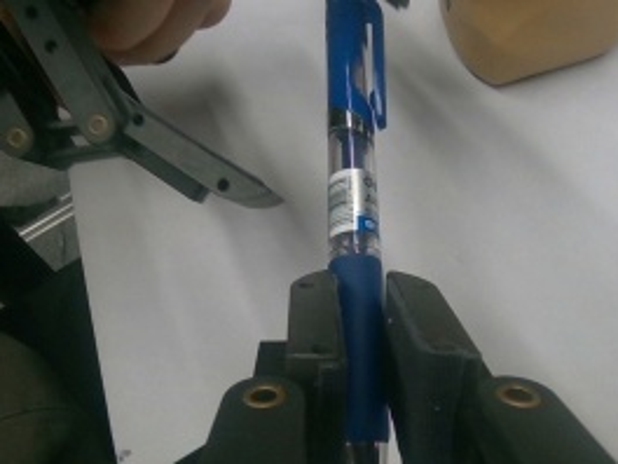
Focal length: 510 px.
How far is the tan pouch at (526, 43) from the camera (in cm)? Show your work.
True size ~ 5.8 cm
Endpoints: (452, 43), (614, 43)
Size in the image = 614 - 452 = 162 px
Distance = focal length * true size / size in the image = 510 * 5.8 / 162 = 18.3 cm
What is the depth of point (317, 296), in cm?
8.8
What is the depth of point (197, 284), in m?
0.204
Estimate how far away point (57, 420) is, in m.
0.246
